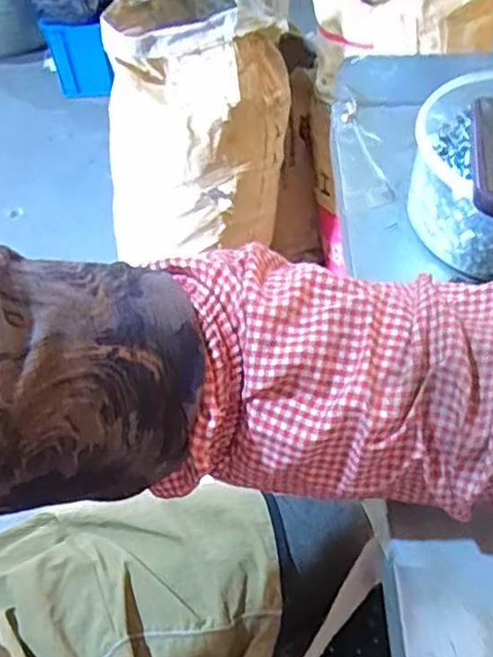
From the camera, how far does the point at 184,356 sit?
0.828 ft

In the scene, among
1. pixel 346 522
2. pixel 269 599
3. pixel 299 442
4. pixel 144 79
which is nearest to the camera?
pixel 299 442

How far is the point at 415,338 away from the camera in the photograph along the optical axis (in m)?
0.27

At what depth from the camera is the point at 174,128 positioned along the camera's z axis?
3.871ft

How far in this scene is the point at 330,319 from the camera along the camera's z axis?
268 mm

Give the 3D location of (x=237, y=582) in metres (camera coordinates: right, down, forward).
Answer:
(-0.007, 0.199, 0.471)

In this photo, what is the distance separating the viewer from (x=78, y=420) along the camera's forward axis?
22.4cm

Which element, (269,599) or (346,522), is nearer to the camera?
(269,599)

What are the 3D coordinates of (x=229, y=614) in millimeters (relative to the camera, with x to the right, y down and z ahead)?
(-13, 221, 462)

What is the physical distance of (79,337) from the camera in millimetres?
227

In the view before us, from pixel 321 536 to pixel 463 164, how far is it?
11.81 inches

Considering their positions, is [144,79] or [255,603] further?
[144,79]

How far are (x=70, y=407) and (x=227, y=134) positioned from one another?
1.00 meters

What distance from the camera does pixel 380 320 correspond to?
272 mm

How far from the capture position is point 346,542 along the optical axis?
49.6 centimetres

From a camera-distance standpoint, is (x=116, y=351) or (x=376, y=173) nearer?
(x=116, y=351)

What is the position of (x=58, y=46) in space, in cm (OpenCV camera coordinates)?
(-58.8, -87.3, 219.0)

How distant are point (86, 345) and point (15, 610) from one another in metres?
0.33

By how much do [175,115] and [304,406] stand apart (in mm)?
995

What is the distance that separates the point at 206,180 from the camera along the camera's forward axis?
1.20 meters

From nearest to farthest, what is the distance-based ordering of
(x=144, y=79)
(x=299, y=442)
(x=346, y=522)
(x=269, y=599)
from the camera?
1. (x=299, y=442)
2. (x=269, y=599)
3. (x=346, y=522)
4. (x=144, y=79)

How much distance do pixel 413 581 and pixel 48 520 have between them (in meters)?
0.35

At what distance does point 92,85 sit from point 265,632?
2.12 meters
